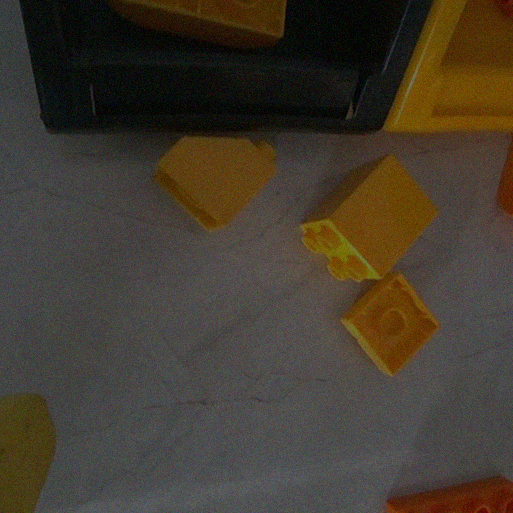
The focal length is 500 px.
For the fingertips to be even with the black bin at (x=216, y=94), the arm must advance 10.2 centimetres.
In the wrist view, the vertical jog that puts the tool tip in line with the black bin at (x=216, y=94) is 3.9 centimetres up.
